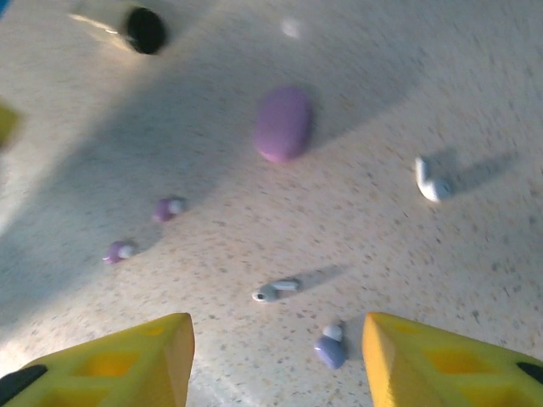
Tap the white earbud seen at [430, 182] on its side farthest from the purple oval pebble seen at [282, 123]. Does it scoot left or right as the camera sees it? Left
If a tool sweeps the white earbud seen at [430, 182] leftward in the camera image, does the white earbud seen at [430, 182] get closer to the bluish earbud seen at [329, 347]? Yes
